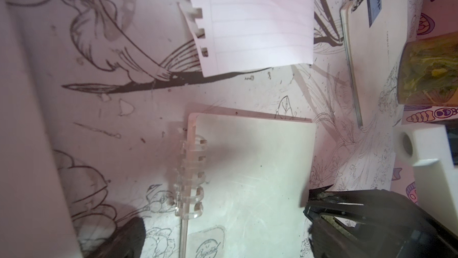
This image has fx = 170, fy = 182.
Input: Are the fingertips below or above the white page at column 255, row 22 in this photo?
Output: Below
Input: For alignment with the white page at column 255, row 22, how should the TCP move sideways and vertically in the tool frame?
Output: Right 19 mm, up 98 mm
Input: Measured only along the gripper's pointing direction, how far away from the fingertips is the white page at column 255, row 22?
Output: 79 mm
